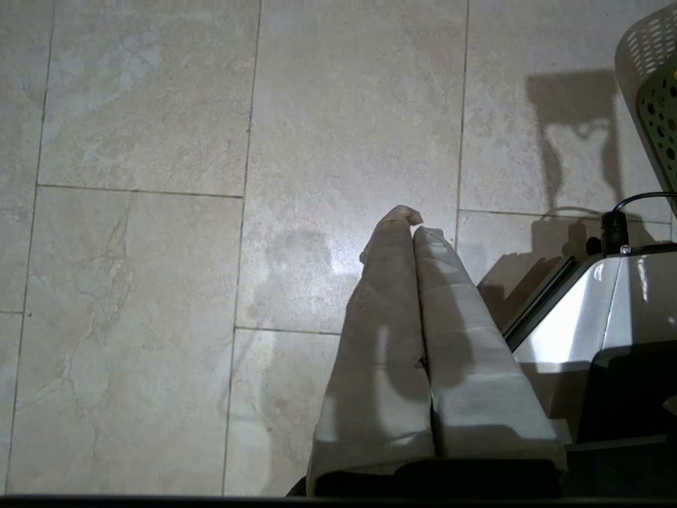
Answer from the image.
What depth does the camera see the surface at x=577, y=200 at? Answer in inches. 27.4 in
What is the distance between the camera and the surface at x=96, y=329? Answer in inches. 30.2 in
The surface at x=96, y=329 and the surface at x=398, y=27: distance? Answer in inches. 27.2 in
